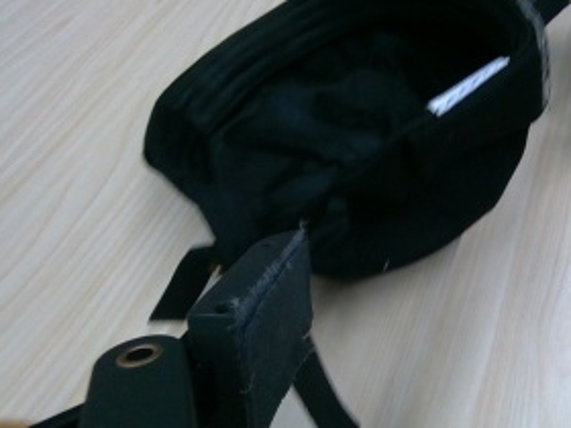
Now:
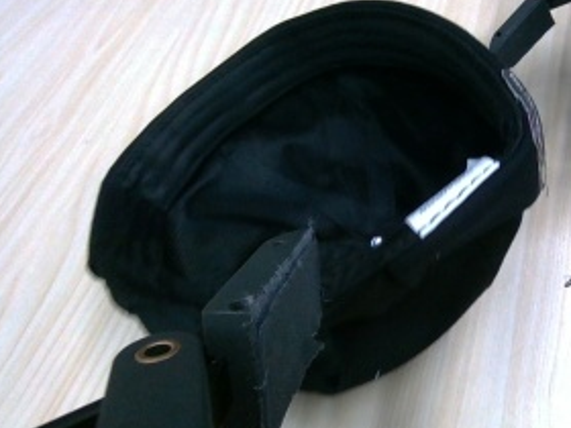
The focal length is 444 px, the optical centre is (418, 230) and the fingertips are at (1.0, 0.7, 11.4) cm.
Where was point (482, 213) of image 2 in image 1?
[489, 109]
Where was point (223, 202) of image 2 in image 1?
[258, 135]
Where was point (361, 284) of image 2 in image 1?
[381, 159]
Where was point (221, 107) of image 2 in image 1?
[267, 47]
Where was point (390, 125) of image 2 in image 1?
[415, 78]
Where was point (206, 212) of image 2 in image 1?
[243, 143]
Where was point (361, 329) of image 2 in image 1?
[376, 217]
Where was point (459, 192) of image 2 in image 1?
[473, 81]
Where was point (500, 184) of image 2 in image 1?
[508, 78]
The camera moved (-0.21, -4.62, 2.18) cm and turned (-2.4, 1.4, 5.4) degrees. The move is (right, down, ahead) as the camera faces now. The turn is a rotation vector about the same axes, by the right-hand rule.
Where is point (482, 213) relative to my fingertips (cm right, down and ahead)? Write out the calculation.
Same point in image 1: (489, 109)
Lens distortion: small
Without the rotation = (489, 109) rotated by (2.4, -1.4, -5.4) degrees = (466, 84)
Parallax in y = 84 - 213 = -129 px
Pixels from centre = 84 - 230 = -146 px
Depth = (focal length * move down - pixels from centre * move ahead) / parallax = (444 * (-4.62) - (-146) * 2.18) / (-129) = (-2051.28 - (-318.28)) / (-129) = -1733 / (-129) = 13.4 cm
Right of the camera = (x - centre x) * depth / focal length = (482 - 418) * 13.4 / 444 = 1.9 cm
Down from the camera = (y - centre y) * depth / focal length = (213 - 230) * 13.4 / 444 = -0.5 cm
Offset = (right, down, depth) - fingertips = (1.9, -0.5, 13.4) - (1.0, 0.7, 11.4) = (0.9, -1.2, 2.0) cm
Between the fingers? no
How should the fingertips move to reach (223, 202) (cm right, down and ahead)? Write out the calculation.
Same point in image 1: (258, 135)
Lens distortion: small
Without the rotation = (258, 135) rotated by (2.4, -1.4, -5.4) degrees = (235, 131)
Parallax in y = 131 - 202 = -71 px
Pixels from centre = 131 - 230 = -99 px
Depth = (focal length * move down - pixels from centre * move ahead) / parallax = (444 * (-4.62) - (-99) * 2.18) / (-71) = (-2051.28 - (-215.82)) / (-71) = -1835.46 / (-71) = 25.9 cm
Right of the camera = (x - centre x) * depth / focal length = (223 - 418) * 25.9 / 444 = -11.4 cm
Down from the camera = (y - centre y) * depth / focal length = (202 - 230) * 25.9 / 444 = -1.6 cm
Offset = (right, down, depth) - fingertips = (-11.4, -1.6, 25.9) - (1.0, 0.7, 11.4) = (-12.4, -2.3, 14.5) cm
Between the fingers? no
